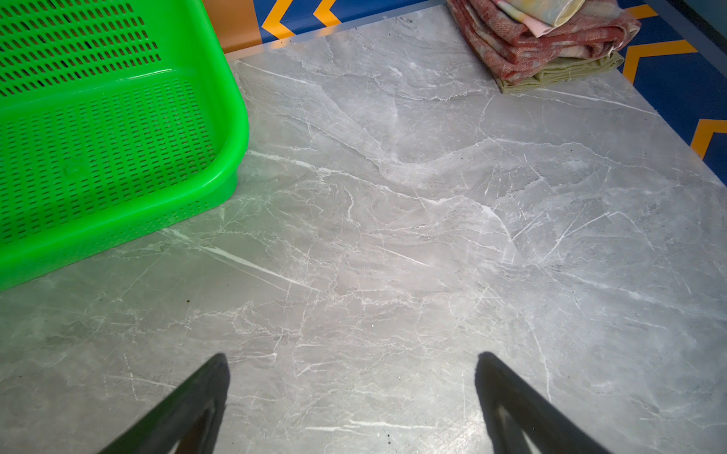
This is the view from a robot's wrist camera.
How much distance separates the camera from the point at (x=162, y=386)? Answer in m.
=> Roughly 0.231 metres
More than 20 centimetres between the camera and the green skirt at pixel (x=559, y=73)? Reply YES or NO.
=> YES
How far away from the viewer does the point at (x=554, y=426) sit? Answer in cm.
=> Roughly 6.2 centimetres
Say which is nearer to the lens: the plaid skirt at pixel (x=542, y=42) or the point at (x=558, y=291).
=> The point at (x=558, y=291)
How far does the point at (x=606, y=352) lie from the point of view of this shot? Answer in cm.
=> Roughly 28.4 centimetres
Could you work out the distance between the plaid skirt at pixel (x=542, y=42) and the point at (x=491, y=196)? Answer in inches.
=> Roughly 8.3 inches
